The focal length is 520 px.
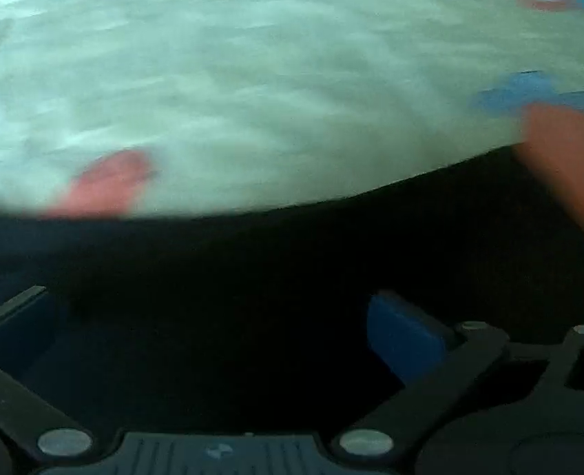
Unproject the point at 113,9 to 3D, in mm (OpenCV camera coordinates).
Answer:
(-144, -185, 371)

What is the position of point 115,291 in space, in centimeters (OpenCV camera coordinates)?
(-6.1, 2.0, 17.1)

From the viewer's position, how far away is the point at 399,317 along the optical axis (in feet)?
0.409

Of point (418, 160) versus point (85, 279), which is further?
point (418, 160)

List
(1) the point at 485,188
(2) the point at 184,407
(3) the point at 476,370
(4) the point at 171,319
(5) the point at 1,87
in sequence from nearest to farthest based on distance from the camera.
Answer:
1. (3) the point at 476,370
2. (2) the point at 184,407
3. (4) the point at 171,319
4. (1) the point at 485,188
5. (5) the point at 1,87

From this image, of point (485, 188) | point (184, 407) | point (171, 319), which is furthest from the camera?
point (485, 188)

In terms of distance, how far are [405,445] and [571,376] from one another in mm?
41

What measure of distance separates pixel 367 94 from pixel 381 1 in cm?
14.2

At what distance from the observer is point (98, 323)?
16.4 cm

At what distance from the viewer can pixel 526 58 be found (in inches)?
12.57

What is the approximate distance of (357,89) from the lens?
289 millimetres

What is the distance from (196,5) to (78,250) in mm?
267

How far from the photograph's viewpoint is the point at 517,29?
13.70 inches

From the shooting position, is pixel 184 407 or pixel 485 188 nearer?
pixel 184 407

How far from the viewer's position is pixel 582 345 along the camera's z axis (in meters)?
0.092

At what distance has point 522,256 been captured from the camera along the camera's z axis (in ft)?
0.627

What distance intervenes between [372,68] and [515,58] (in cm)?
11.0

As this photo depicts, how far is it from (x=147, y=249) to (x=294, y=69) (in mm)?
169

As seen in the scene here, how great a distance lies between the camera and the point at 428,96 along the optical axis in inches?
11.19

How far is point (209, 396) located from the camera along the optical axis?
5.81 inches

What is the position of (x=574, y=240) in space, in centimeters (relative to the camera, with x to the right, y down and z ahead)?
(12.2, 0.4, 19.7)

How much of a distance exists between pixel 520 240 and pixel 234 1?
29.4 centimetres

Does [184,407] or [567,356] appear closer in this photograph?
[567,356]
